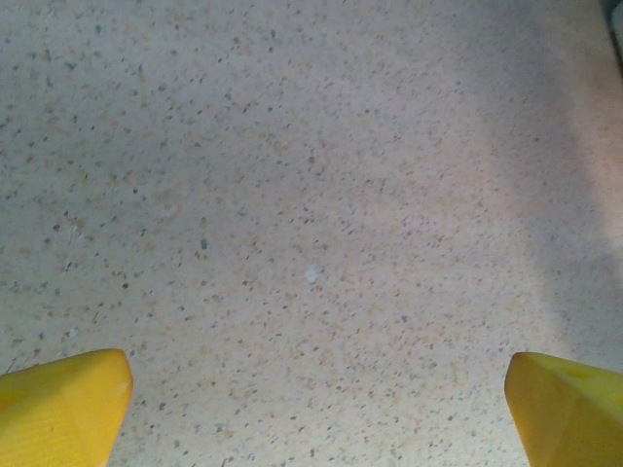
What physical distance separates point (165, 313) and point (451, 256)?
0.198 m

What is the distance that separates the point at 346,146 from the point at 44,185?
0.548 feet

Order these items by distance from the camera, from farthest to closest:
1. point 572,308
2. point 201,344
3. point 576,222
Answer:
1. point 576,222
2. point 572,308
3. point 201,344

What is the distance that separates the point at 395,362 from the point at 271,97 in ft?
0.591

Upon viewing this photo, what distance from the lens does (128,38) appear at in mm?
194

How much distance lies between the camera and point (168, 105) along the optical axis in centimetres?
19.8

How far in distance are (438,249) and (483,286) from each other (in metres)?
0.051

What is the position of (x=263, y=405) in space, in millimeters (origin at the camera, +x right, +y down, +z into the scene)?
(-25, 88, 193)

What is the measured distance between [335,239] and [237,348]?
0.280 ft

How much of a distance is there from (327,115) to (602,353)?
33.7 cm

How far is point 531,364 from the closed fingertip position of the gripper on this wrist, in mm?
49

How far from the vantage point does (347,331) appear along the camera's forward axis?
0.224m

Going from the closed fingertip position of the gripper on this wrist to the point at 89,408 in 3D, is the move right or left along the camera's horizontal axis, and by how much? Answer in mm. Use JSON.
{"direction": "left", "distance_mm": 48}

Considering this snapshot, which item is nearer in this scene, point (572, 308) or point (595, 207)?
point (572, 308)

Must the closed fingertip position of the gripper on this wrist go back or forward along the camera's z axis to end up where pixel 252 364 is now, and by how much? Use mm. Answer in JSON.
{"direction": "forward", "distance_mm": 101}

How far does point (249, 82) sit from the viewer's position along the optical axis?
223 mm

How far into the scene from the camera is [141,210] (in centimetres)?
18.2

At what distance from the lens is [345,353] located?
220mm

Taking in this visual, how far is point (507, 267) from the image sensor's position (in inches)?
12.02

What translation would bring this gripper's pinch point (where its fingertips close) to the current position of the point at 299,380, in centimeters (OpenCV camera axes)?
(-0.8, 4.6, 11.1)

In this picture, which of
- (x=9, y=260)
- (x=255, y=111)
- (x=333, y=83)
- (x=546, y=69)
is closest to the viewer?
(x=9, y=260)

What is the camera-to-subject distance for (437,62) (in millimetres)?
311

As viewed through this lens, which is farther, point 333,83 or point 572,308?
point 572,308

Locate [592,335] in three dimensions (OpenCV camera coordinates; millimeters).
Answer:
(259, 94, 346)

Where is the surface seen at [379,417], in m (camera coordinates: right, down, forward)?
(0.040, 0.110, 0.224)

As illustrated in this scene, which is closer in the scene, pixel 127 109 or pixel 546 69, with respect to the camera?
pixel 127 109

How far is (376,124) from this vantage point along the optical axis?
0.870 feet
